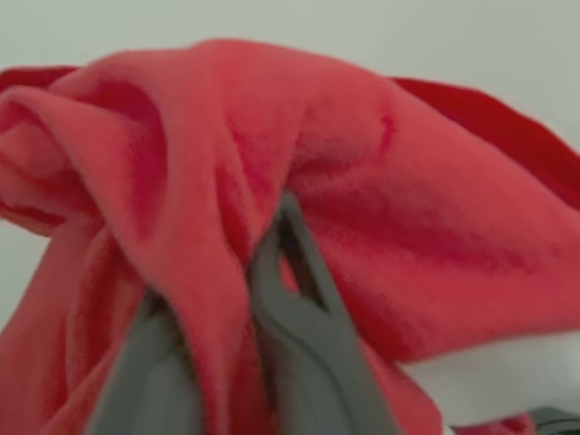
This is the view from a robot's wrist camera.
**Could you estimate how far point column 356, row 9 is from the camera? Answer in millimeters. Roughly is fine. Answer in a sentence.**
The estimated depth of point column 356, row 9 from the camera is 760 mm.

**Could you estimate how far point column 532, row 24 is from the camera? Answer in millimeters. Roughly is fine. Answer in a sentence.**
The estimated depth of point column 532, row 24 from the camera is 1001 mm.

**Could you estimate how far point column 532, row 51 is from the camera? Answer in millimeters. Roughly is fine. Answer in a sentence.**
The estimated depth of point column 532, row 51 from the camera is 1031 mm.

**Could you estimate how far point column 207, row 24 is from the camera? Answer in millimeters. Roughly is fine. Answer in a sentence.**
The estimated depth of point column 207, row 24 from the camera is 639 mm.

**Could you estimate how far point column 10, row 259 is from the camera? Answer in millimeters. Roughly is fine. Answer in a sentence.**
The estimated depth of point column 10, row 259 from the camera is 610 mm.

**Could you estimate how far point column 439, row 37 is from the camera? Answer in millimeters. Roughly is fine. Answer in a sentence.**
The estimated depth of point column 439, row 37 from the camera is 877 mm.

